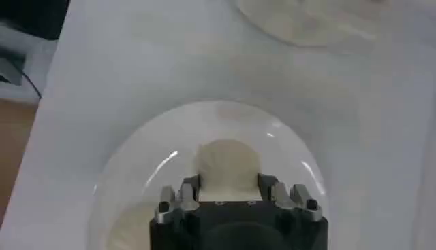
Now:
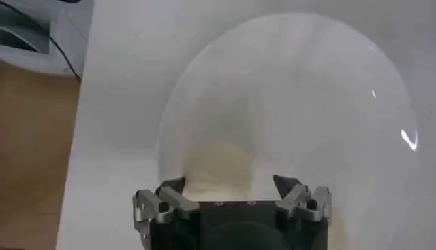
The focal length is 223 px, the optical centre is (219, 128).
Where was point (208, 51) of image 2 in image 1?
[142, 130]
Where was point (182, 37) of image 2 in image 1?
[123, 112]
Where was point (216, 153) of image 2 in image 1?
[146, 217]
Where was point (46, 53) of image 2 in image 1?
[18, 84]
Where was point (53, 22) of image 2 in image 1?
[29, 57]
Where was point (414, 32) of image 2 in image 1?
[329, 115]
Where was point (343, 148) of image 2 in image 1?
hidden
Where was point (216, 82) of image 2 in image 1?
[149, 155]
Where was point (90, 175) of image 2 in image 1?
[21, 236]
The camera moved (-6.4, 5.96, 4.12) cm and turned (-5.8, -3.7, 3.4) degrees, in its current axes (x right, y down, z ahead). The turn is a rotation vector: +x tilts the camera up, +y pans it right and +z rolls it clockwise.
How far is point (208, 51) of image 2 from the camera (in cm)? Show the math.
In image 1: (142, 130)
Lens distortion: small
With the camera's turn undone = (142, 130) rotated by (5.8, 3.7, -3.4) degrees = (157, 112)
Parallax in y = 112 − 51 = 61 px
Pixels from centre = 112 − 128 = -16 px
Depth = (focal length × move down − pixels from centre × move ahead) / parallax = (223 × 5.96 − (-16) × 4.12) / 61 = (1329.08 − (-65.92)) / 61 = 1395 / 61 = 22.9 cm
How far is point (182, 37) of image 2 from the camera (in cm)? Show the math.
In image 1: (123, 112)
Lens distortion: small
With the camera's turn undone = (123, 112) rotated by (5.8, 3.7, -3.4) degrees = (137, 95)
Parallax in y = 95 − 37 = 58 px
Pixels from centre = 95 − 128 = -33 px
Depth = (focal length × move down − pixels from centre × move ahead) / parallax = (223 × 5.96 − (-33) × 4.12) / 58 = (1329.08 − (-135.96)) / 58 = 1465.04 / 58 = 25.3 cm
